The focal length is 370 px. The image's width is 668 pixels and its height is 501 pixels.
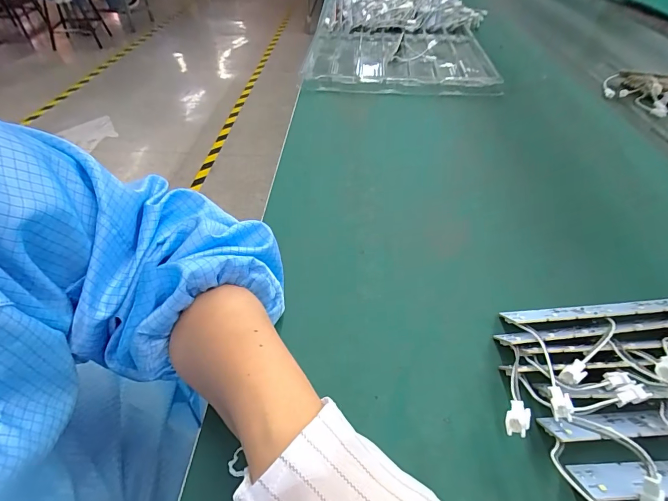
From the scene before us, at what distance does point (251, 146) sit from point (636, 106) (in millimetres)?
1621

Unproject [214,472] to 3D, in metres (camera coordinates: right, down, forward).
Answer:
(-0.068, 0.126, 0.211)

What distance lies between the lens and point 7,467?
0.537ft

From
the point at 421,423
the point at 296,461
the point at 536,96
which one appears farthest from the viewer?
the point at 536,96

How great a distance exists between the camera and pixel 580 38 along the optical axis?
1113mm

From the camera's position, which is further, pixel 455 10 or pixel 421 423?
pixel 455 10

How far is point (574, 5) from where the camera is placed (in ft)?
4.130

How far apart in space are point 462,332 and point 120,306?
9.11 inches

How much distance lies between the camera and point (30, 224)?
17.9 centimetres

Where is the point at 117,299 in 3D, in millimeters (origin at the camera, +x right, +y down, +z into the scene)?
(-132, 30, 227)

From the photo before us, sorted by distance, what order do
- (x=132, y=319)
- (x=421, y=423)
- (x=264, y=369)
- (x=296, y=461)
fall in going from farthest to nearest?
(x=421, y=423) → (x=132, y=319) → (x=264, y=369) → (x=296, y=461)

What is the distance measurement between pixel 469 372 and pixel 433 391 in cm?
3.1

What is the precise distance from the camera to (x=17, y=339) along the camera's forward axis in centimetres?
17.1

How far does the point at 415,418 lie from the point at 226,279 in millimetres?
147

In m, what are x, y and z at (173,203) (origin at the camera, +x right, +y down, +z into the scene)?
(-0.113, -0.034, 0.264)

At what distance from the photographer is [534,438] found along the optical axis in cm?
22.4

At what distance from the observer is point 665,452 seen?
0.702 feet

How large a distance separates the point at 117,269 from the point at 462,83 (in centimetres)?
55.7

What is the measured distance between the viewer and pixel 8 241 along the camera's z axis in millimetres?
170

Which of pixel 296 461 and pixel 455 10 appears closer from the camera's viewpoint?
pixel 296 461

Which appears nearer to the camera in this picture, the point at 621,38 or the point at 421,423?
the point at 421,423

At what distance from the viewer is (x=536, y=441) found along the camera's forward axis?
0.223 meters

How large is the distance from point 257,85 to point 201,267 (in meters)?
2.332
